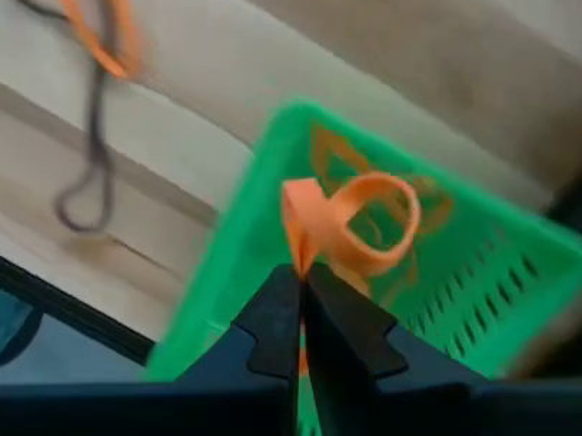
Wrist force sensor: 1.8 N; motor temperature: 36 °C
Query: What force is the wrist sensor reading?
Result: The wrist force sensor reads 1.8 N.
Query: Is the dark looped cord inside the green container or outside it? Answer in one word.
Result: Outside
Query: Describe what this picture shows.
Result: A black gripper holds a curled orange strip over a green slotted basket, with a dark cord lying on a pale surface nearby.
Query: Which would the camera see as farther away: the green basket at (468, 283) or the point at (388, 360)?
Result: The green basket at (468, 283).
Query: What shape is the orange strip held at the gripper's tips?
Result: A curled loop
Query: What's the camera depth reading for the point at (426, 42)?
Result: 18 centimetres.
